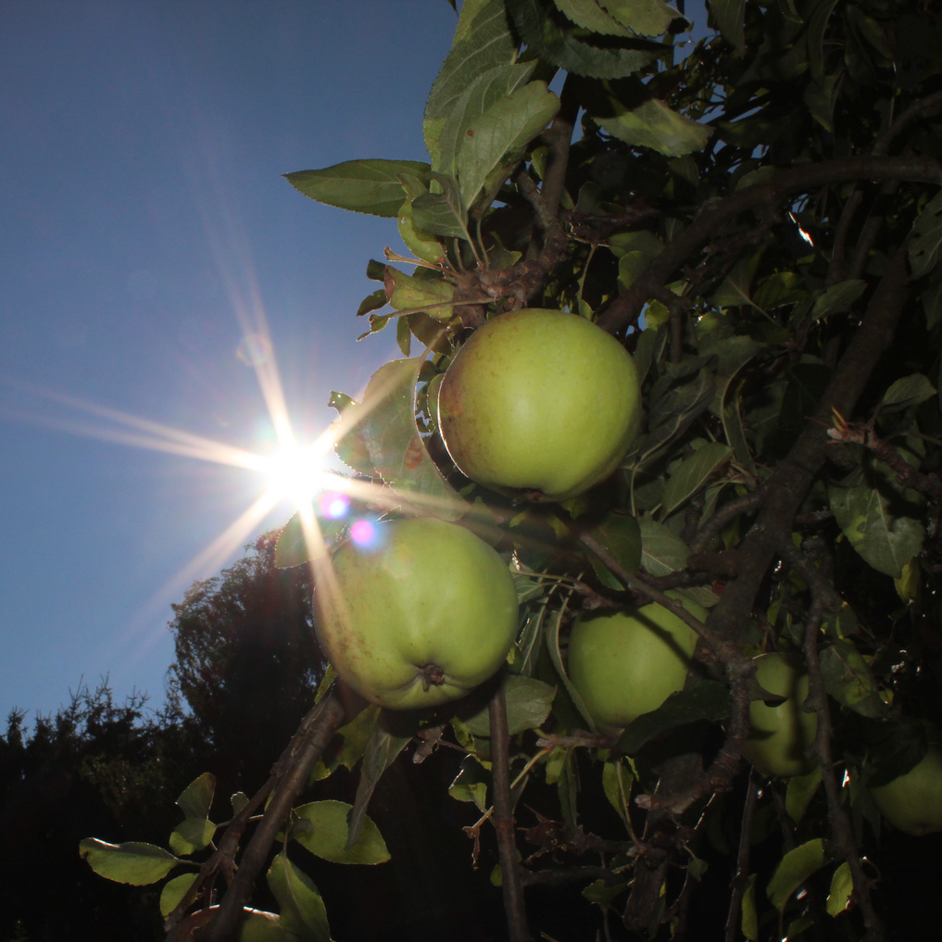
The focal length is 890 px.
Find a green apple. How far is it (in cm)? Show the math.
Position in the image: (416, 614)
Endpoints: (317, 629), (516, 597)
Size in pixels = sqrt((516 - 317)^2 + (629 - 597)^2) = 202 px
True size ≈ 7.3 cm
Distance = focal length * true size / size in pixels = 890 * 7.3 / 202 = 32.2 cm
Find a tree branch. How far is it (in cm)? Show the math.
Position in the image: (809, 452)
Endpoints: (719, 634), (905, 251)
Size in pixels = sqrt((905 - 719)^2 + (634 - 251)^2) = 426 px
True size ≈ 18.7 cm
Distance = focal length * true size / size in pixels = 890 * 18.7 / 426 = 39.1 cm
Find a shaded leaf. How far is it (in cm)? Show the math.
Position in the image: (358, 184)
Endpoints: (285, 179), (428, 173)
Size in pixels = sqrt((428 - 285)^2 + (179 - 173)^2) = 143 px
True size ≈ 5.6 cm
Distance = focal length * true size / size in pixels = 890 * 5.6 / 143 = 34.9 cm
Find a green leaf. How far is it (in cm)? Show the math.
Position in the image: (404, 441)
Endpoints: (377, 370), (431, 513)
Size in pixels = sqrt((431 - 377)^2 + (513 - 370)^2) = 153 px
True size ≈ 5.8 cm
Distance = focal length * true size / size in pixels = 890 * 5.8 / 153 = 33.7 cm
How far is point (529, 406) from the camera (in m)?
0.300
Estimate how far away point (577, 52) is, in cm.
29.1
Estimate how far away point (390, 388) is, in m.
0.344
